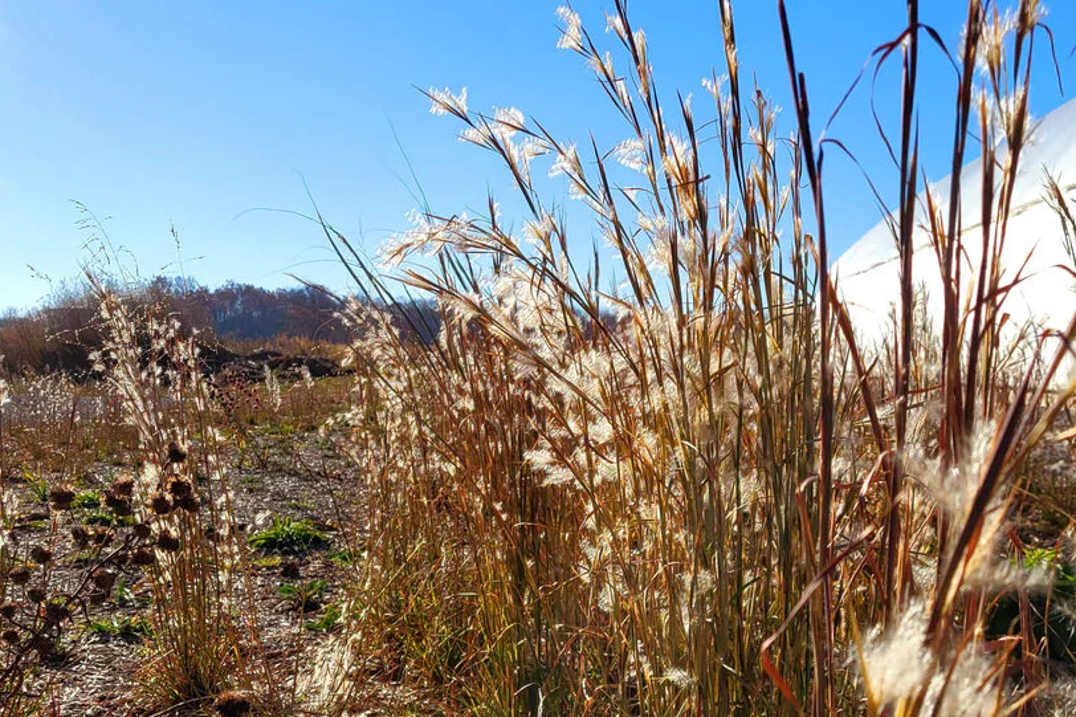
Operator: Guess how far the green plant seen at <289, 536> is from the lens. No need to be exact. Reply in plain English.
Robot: 4.0 metres.
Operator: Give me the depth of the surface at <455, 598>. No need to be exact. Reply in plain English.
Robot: 2.6 metres, roughly.
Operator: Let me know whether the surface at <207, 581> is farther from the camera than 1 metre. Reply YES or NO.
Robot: YES.
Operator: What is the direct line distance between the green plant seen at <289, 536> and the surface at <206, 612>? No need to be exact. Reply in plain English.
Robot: roughly 1.3 metres
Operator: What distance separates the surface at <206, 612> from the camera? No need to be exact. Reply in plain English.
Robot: Close to 2.7 metres.
